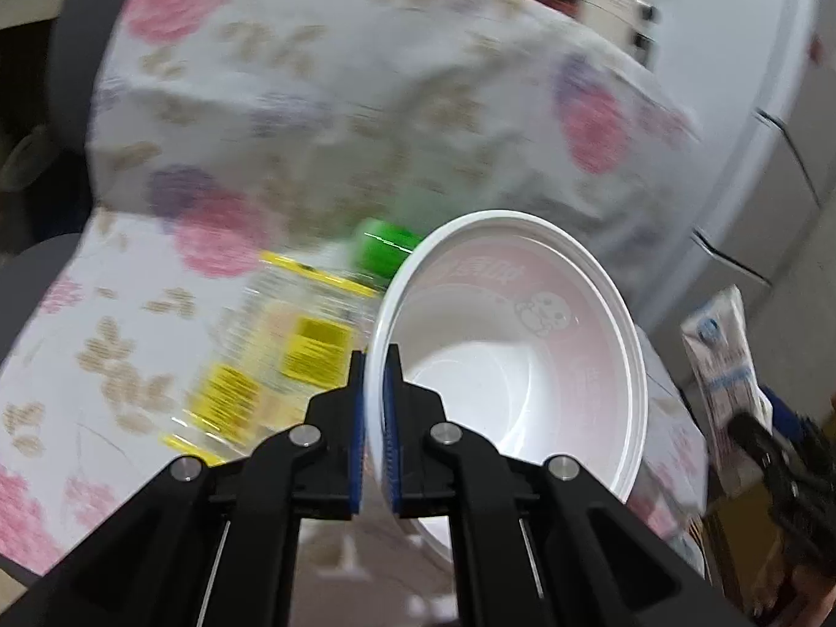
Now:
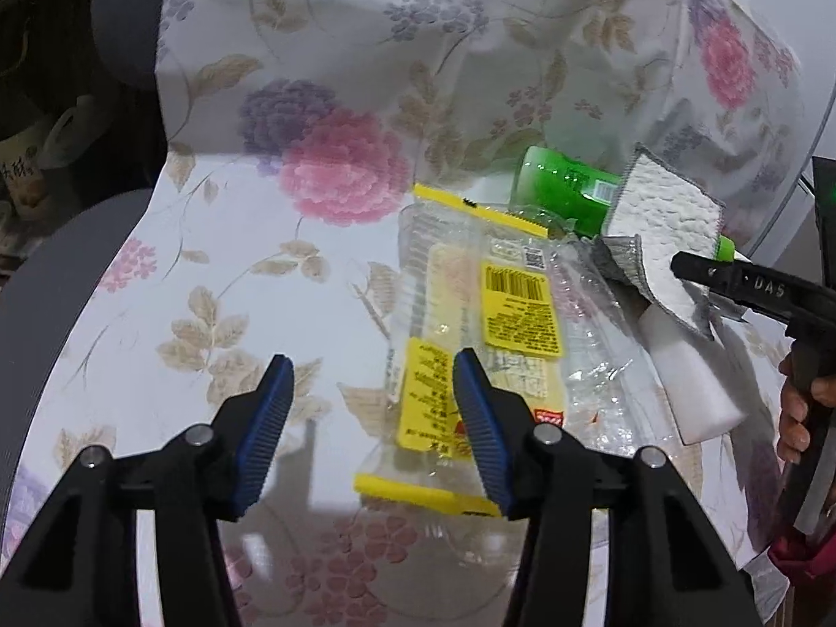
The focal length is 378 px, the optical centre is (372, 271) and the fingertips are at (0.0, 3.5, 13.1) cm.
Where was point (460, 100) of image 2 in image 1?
[310, 183]
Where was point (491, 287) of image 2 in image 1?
[300, 334]
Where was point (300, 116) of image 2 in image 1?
[189, 190]
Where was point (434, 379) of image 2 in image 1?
[228, 390]
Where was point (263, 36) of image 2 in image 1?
[164, 128]
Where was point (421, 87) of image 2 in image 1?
[279, 173]
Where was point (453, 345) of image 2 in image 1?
[252, 372]
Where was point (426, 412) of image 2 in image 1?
[214, 407]
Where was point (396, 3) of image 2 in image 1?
[261, 107]
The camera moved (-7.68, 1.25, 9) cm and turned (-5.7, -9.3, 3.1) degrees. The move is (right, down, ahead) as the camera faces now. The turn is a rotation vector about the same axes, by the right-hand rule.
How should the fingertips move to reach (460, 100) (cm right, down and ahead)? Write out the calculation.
Match in image 1: (310, 183)
Lens distortion: too large to triangulate
Depth by eye ≈ 26.8 cm
Right of the camera ≈ 6.8 cm
Down from the camera ≈ -13.4 cm
From the fingertips = (right, down, depth) - fingertips = (6.8, -13.4, 26.8) - (0.0, 3.5, 13.1) = (6.8, -16.9, 13.7) cm
If I closed now, would that point be between the fingertips? no
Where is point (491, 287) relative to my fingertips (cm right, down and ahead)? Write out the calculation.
Match in image 1: (300, 334)
Lens distortion: small
With the camera's turn undone = (300, 334) rotated by (5.7, 9.3, -3.1) degrees = (365, 297)
Shift in x = 365 - 491 = -126 px
Pixels from centre = 365 - 372 = -7 px
Depth = (focal length · move right - pixels from centre · move ahead) / shift = (378 · (-7.68) - (-7) · 9) / (-126) = (-2903.04 - (-63)) / (-126) = -2840.04 / (-126) = 22.5 cm
Right of the camera ≈ 7.3 cm
Down from the camera ≈ 1.0 cm
From the fingertips = (right, down, depth) - fingertips = (7.3, 1.0, 22.5) - (0.0, 3.5, 13.1) = (7.3, -2.5, 9.4) cm
If I closed now, would that point be between the fingertips? no
